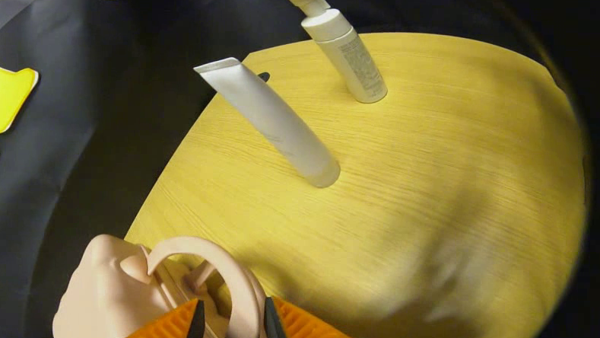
How far away from the viewer does the spot at pixel [341, 213] sit? 21.7 centimeters
For this image, determine the depth of the spot at pixel [119, 134]. 34.3 centimeters
Depth-wise, the spot at pixel [419, 213] or the spot at pixel [401, 270]: which comes first? the spot at pixel [401, 270]
From where the camera stands, is the spot at pixel [52, 167] or the spot at pixel [109, 240] closer? the spot at pixel [109, 240]
Straight-line distance, the spot at pixel [419, 213] to the spot at pixel [52, 167]? 53.0 centimeters
